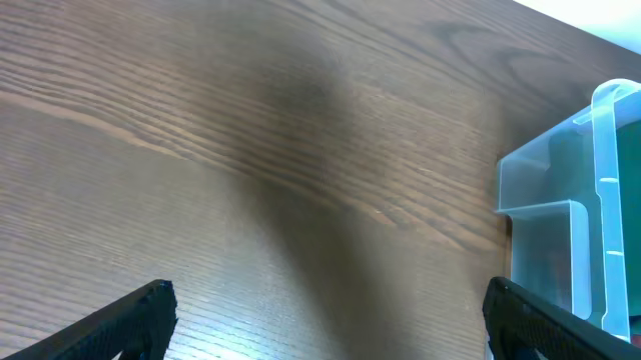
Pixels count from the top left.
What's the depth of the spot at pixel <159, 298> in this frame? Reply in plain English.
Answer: The distance between the camera and the spot at pixel <159, 298> comes out to 87 millimeters.
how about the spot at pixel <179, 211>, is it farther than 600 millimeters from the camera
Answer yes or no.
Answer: no
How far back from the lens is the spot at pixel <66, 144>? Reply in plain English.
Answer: The range from the camera to the spot at pixel <66, 144> is 285 millimeters.
